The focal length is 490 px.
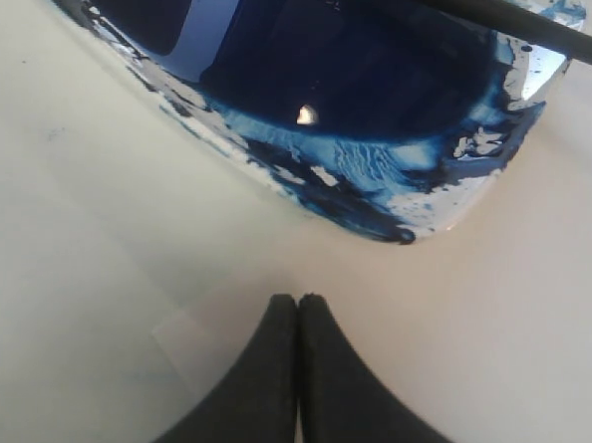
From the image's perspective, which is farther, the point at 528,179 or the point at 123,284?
the point at 528,179

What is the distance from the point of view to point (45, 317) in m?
0.11

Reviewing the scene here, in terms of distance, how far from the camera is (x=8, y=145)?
121 millimetres

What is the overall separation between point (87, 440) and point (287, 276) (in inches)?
2.39

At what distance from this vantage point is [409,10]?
212mm

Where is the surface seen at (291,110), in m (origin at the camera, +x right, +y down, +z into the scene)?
(-0.001, -0.036, 0.158)

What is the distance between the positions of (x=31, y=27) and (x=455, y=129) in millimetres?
145

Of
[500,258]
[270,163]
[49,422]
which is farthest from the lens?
[500,258]

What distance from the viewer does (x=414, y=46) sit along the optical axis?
20.4 centimetres

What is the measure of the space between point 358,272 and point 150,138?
0.07m

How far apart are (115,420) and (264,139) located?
8.1 cm

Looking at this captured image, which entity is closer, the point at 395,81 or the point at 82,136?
the point at 82,136

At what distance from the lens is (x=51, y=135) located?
0.13m

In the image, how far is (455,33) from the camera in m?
0.22

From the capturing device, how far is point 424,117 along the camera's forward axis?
0.18 meters

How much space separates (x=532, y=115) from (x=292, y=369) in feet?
0.51

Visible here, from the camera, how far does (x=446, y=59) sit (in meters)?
0.21

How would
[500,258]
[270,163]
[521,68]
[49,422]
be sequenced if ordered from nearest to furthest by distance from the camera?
[49,422] → [270,163] → [500,258] → [521,68]

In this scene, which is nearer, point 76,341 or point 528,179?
point 76,341

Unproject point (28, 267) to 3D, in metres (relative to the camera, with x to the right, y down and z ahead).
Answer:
(-0.060, 0.010, 0.111)

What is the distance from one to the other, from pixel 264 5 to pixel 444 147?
0.271 ft

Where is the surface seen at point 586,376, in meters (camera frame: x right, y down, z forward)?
(0.094, 0.050, 0.164)

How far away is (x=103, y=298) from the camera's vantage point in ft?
0.38
